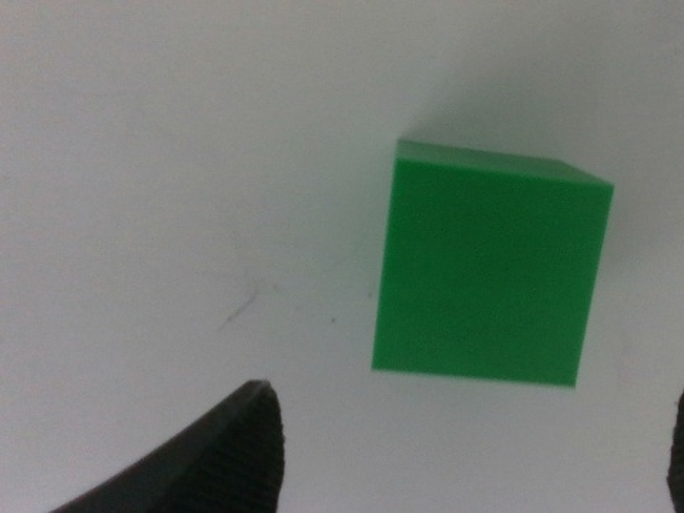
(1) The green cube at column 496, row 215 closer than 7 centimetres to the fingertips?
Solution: yes
